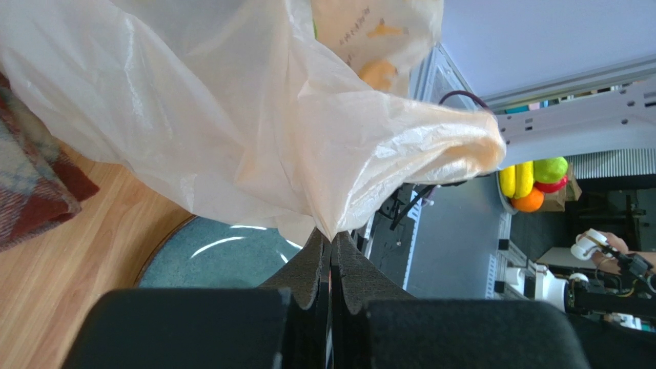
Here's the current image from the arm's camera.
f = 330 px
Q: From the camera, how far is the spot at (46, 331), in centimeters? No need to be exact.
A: 24cm
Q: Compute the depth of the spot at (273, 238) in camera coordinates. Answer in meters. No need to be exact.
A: 0.36m
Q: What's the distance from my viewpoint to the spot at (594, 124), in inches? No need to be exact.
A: 13in
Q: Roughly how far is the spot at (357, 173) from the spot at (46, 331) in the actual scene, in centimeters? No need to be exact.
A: 27cm
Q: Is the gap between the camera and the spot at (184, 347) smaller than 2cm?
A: No
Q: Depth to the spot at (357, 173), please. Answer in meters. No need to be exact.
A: 0.12m
